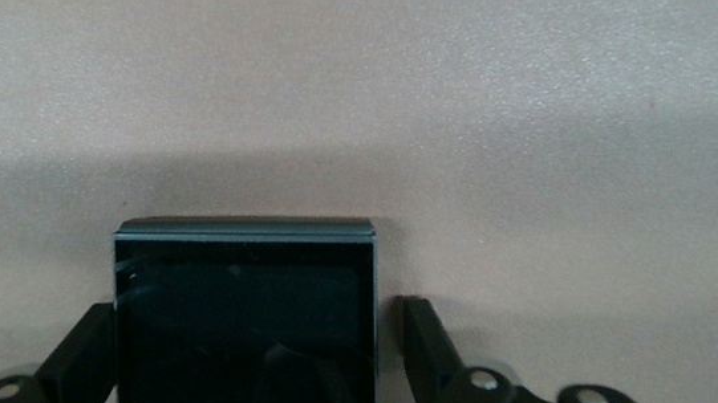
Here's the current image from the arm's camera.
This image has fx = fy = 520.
gap fingertips the phone located at 243,330 = 3 cm
